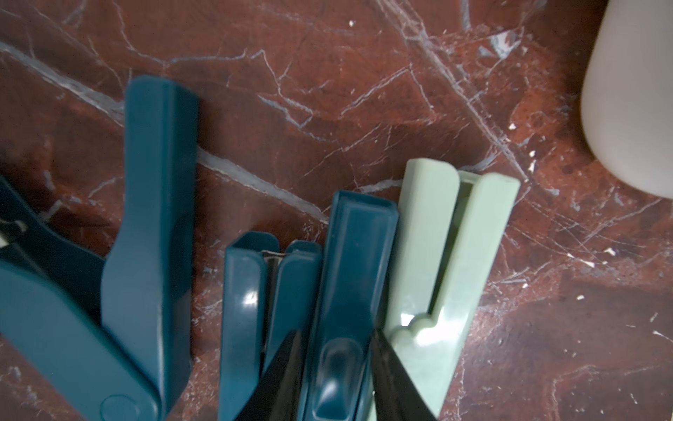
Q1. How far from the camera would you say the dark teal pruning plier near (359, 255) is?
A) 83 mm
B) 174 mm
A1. A) 83 mm

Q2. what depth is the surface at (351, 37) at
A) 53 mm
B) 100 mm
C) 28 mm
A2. B) 100 mm

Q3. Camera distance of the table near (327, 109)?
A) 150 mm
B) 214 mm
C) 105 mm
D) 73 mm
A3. C) 105 mm

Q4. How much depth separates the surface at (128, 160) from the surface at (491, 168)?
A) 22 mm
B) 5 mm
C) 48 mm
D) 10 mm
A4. A) 22 mm

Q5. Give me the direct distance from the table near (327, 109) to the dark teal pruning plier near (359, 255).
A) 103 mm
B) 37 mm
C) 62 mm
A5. C) 62 mm

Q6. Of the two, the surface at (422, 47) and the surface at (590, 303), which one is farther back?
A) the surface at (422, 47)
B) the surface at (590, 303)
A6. B) the surface at (590, 303)

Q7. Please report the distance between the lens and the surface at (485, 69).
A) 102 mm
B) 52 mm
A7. A) 102 mm

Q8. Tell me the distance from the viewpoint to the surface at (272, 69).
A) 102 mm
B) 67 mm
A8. A) 102 mm

